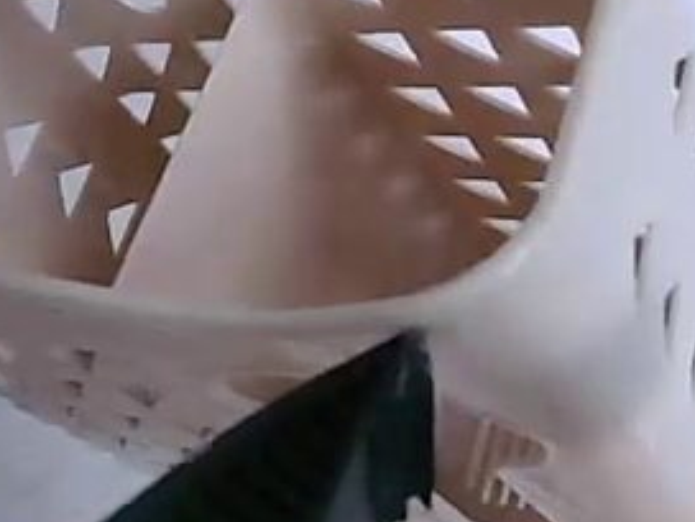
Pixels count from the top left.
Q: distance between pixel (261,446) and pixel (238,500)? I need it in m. Around 0.008 metres.
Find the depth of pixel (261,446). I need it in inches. About 4.5 inches from the camera.
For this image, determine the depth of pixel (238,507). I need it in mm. Its depth is about 105 millimetres.
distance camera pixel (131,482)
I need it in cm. Roughly 33.0 centimetres.
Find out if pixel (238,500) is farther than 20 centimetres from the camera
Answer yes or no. no
